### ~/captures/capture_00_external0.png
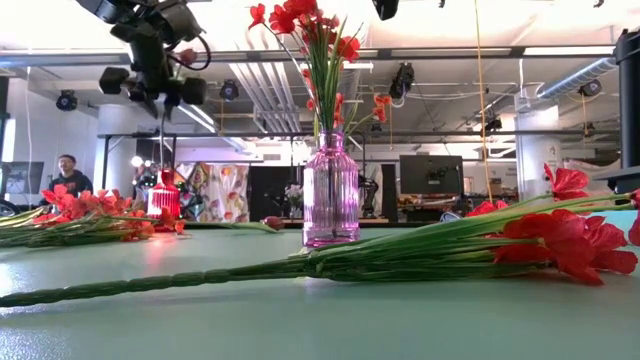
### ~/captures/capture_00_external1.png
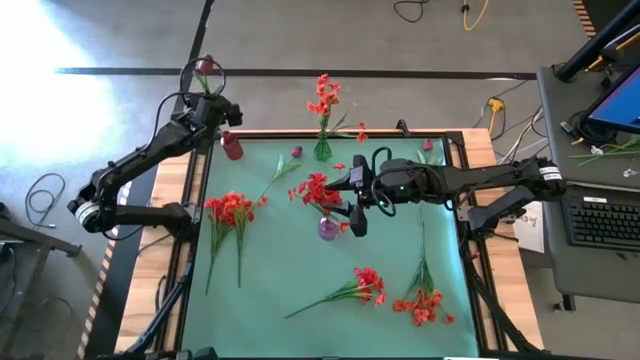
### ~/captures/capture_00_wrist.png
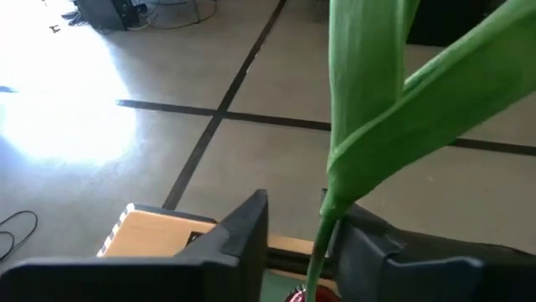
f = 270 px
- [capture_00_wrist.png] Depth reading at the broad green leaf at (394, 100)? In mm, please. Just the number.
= 72
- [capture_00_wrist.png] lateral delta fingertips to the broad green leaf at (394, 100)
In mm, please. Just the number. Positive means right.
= 23
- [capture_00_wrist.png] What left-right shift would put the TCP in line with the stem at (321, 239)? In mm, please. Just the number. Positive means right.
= 8
